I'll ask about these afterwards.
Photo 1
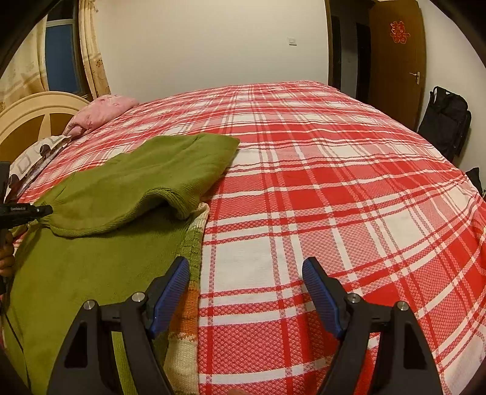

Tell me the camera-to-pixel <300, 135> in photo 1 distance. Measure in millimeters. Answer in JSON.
{"result_mm": 301}

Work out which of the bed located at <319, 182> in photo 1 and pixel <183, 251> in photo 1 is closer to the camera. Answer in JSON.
{"result": "pixel <183, 251> in photo 1"}

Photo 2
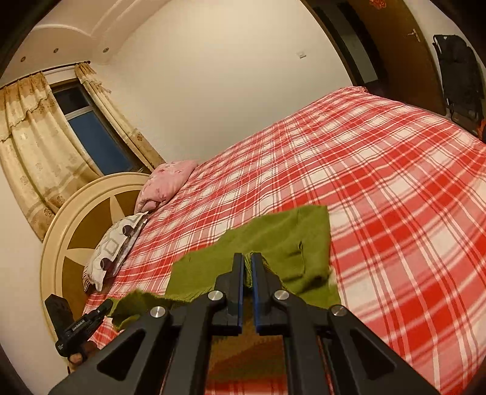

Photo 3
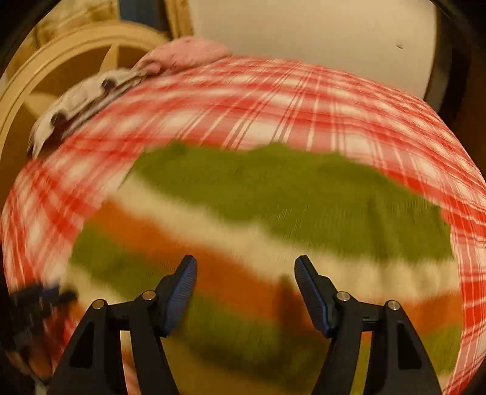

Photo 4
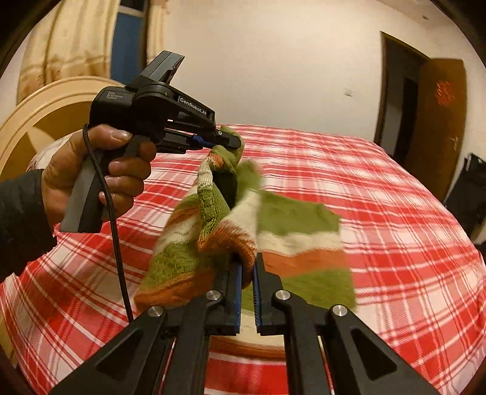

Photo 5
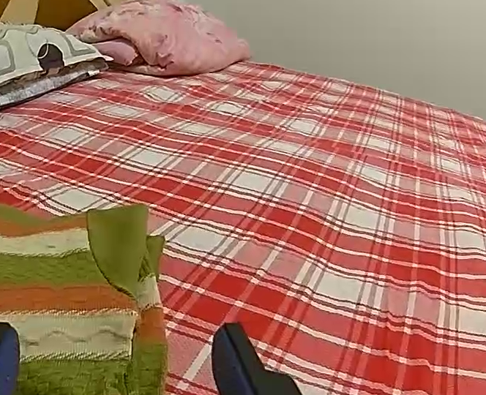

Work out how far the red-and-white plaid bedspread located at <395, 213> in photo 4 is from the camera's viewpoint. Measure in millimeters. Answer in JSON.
{"result_mm": 345}

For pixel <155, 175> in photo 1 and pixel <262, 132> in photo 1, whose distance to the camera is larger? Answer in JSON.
{"result": "pixel <262, 132> in photo 1"}

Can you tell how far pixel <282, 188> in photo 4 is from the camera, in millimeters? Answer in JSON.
{"result_mm": 410}

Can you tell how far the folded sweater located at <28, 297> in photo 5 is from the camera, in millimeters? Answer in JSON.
{"result_mm": 287}

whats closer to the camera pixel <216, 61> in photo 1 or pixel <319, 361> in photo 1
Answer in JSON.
{"result": "pixel <319, 361> in photo 1"}

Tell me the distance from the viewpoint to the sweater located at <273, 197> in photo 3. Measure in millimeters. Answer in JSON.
{"result_mm": 193}

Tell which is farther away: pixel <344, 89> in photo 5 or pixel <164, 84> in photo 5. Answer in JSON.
{"result": "pixel <344, 89> in photo 5"}

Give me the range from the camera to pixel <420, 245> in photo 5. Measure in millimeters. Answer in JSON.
{"result_mm": 569}

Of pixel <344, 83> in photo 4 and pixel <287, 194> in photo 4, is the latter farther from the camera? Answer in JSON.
{"result": false}

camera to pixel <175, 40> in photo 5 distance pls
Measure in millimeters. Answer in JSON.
{"result_mm": 1214}

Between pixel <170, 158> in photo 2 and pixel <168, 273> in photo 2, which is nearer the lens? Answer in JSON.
{"result": "pixel <168, 273> in photo 2"}

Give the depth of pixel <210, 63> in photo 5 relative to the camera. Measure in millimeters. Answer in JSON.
{"result_mm": 1296}

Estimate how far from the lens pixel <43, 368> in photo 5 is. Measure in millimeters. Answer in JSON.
{"result_mm": 238}

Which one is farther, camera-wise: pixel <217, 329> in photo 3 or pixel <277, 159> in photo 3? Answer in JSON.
{"result": "pixel <277, 159> in photo 3"}

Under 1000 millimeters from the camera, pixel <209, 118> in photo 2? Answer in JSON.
{"result": false}

